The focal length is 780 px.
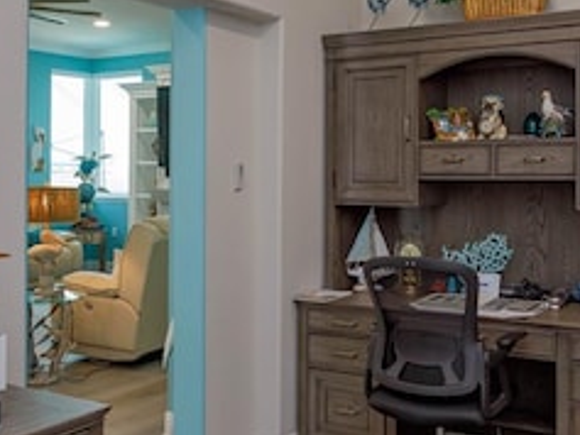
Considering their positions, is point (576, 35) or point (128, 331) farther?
point (128, 331)

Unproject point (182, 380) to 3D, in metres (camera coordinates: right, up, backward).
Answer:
(-0.45, -0.69, -3.36)

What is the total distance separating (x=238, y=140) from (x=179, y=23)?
556mm

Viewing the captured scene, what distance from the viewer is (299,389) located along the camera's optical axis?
144 inches

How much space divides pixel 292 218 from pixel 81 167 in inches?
220

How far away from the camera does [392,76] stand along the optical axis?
3618 millimetres

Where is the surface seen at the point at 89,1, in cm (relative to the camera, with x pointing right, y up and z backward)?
(-148, 161, -594)

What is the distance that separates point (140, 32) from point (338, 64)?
4315 mm

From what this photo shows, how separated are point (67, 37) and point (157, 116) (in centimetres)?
114

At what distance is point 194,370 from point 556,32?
208cm

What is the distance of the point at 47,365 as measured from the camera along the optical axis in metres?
5.30

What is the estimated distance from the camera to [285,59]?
140 inches

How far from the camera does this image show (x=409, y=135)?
3565mm

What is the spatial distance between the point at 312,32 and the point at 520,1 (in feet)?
3.21

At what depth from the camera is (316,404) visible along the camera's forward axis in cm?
363

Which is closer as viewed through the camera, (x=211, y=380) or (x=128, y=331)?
(x=211, y=380)

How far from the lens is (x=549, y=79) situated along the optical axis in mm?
3566

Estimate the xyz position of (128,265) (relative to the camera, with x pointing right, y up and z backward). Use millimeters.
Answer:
(-1102, -331, -5498)

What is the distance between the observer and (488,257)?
12.1ft

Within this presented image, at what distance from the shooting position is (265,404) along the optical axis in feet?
11.9
